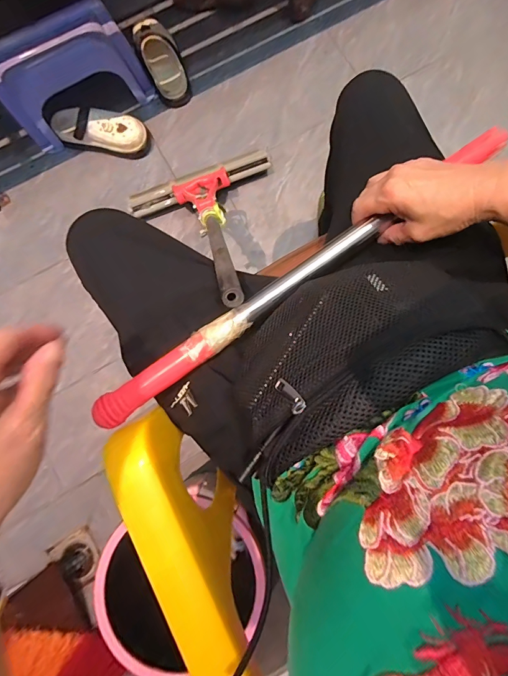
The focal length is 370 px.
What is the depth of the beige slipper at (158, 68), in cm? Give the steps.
Edges: (142, 20), (185, 104)
Physical size across the line of sight ≈ 26.5 cm
Size in the image = √((185 - 142)² + (104 - 20)²) = 94 px
Distance from the camera = focal length · physical size / size in the image = 370 · 26.5 / 94 = 104.3 cm
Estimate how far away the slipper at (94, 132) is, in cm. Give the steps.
Edges: (50, 121), (150, 140)
Physical size across the line of sight ≈ 27.1 cm
Size in the image = √((150 - 50)² + (140 - 121)²) = 102 px
Distance from the camera = focal length · physical size / size in the image = 370 · 27.1 / 102 = 98.3 cm
